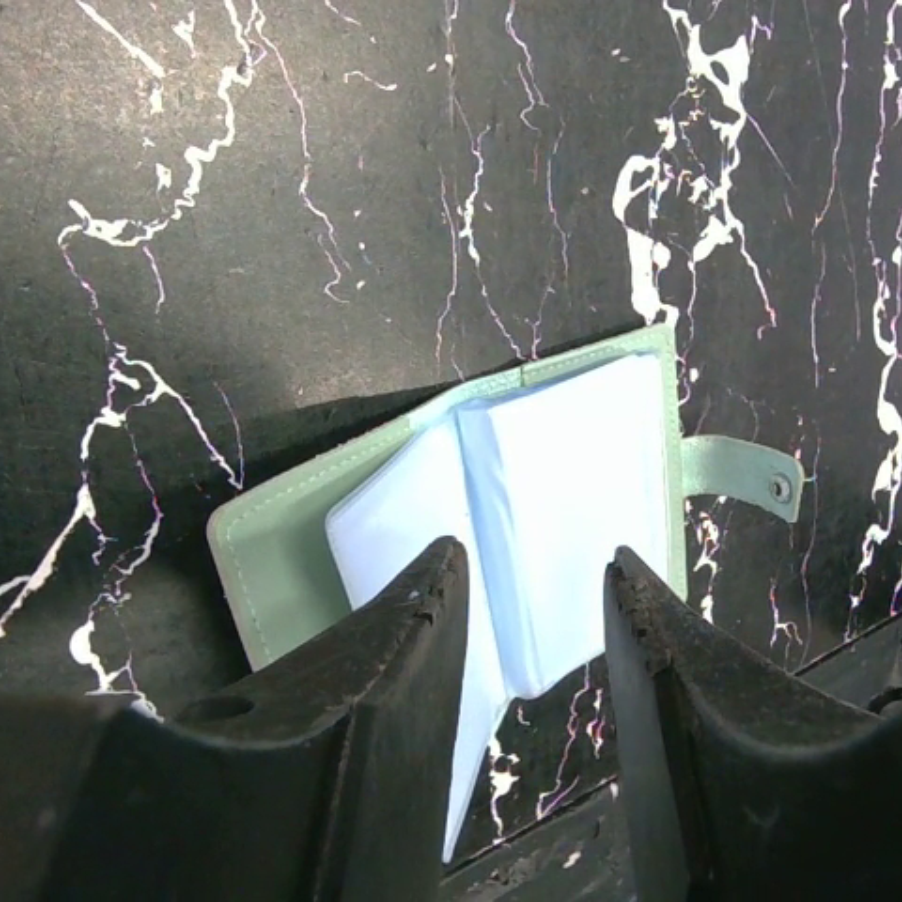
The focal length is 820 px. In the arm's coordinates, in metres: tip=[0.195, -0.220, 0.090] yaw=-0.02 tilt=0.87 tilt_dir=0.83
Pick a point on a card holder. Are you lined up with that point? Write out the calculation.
Card holder: pixel (269, 545)
Going straight down, the gripper lands at: (370, 475)
Error right in the image ~ -0.025 m
Error up in the image ~ -0.015 m
Image right, in the arm's axes = (cos(yaw), sin(yaw)) = (cos(-0.02), sin(-0.02)) = (1.000, -0.020)
Image up, in the arm's axes = (-sin(yaw), cos(yaw)) = (0.020, 1.000)
Move = error right * image right + error up * image up = -0.025 * (1.000, -0.020) + (-0.015) * (0.020, 1.000) = (-0.025, -0.014) m
Goal = tip + move = (0.195, -0.220) + (-0.025, -0.014) = (0.170, -0.234) m
Distance to move = sqrt((-0.025)**2 + (-0.014)**2) = 0.029 m
Lined up (within 0.02 m)? 0.029 >= 0.02, so no
